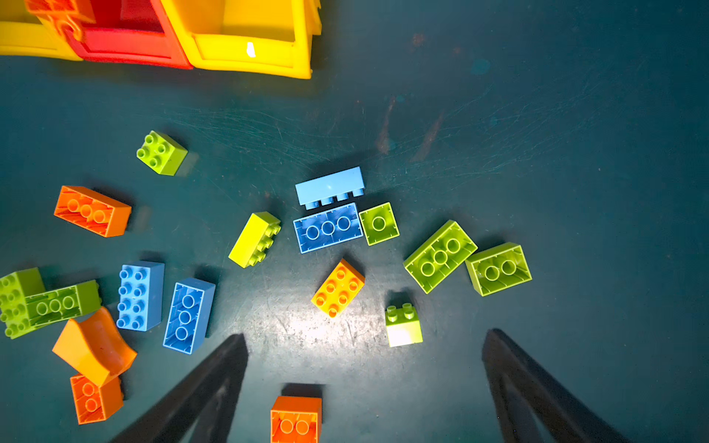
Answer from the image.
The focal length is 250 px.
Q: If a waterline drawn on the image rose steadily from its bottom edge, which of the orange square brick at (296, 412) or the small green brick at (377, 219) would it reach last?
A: The small green brick
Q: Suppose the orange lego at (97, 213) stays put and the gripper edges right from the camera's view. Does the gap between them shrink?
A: No
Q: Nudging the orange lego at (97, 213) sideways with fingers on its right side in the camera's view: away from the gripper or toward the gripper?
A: Away from the gripper
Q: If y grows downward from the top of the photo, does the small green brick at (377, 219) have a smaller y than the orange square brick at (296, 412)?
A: Yes
